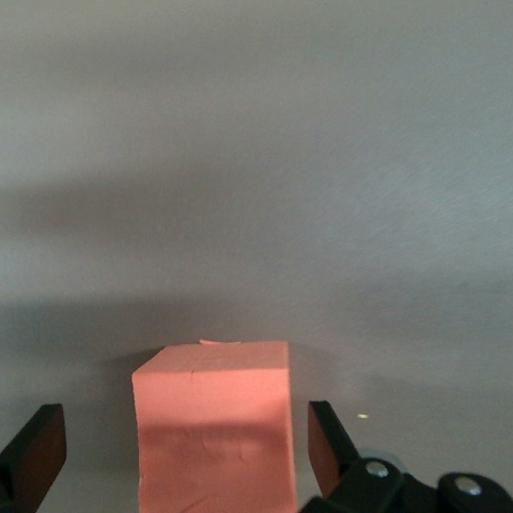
The gripper-frame move from the fingertips to the orange block seen at (213, 426) is 1 cm to the right, 0 cm down and 1 cm back.
